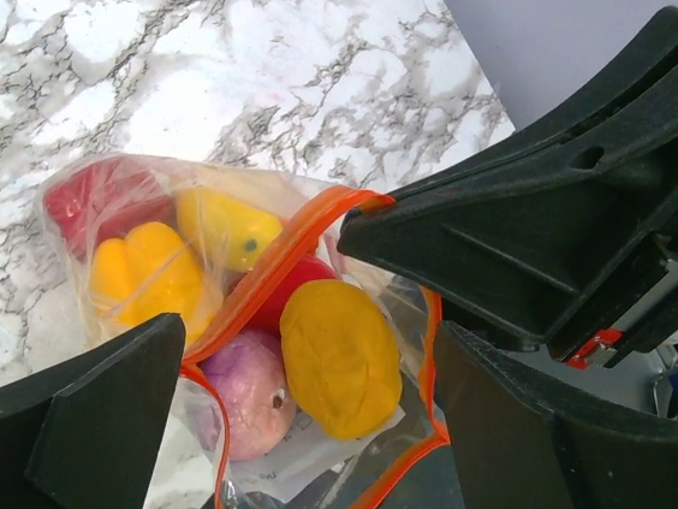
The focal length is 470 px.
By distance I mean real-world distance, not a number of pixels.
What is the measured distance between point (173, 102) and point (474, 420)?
1.209 feet

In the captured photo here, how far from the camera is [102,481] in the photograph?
0.096 m

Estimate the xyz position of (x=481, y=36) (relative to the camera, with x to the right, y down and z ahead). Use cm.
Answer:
(18.7, -28.6, 63.4)

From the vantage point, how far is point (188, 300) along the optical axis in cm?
25.6

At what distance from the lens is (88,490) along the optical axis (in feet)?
0.294

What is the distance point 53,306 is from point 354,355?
0.755 ft

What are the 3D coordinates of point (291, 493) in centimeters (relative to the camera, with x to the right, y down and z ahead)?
(-2.8, 13.9, 26.7)

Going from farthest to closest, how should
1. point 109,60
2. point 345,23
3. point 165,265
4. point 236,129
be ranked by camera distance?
point 345,23
point 236,129
point 109,60
point 165,265

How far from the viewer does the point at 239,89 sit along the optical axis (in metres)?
0.427

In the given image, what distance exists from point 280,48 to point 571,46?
362 mm

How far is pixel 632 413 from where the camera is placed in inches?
3.14

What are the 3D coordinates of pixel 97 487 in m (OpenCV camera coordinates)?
(-0.050, 0.048, 0.093)

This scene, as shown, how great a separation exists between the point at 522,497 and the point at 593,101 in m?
0.120

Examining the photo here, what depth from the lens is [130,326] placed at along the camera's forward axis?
0.244m

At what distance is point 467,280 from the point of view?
16.8 centimetres

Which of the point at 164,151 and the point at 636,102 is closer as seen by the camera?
the point at 636,102

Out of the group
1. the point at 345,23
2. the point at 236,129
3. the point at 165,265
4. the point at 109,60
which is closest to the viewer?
the point at 165,265

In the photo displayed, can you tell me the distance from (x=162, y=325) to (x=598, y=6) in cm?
60.4

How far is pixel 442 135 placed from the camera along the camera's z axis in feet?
1.869

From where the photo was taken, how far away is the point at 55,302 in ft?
1.074

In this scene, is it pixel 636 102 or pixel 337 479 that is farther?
pixel 337 479

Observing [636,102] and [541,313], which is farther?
[541,313]

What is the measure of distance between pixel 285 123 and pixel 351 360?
283mm
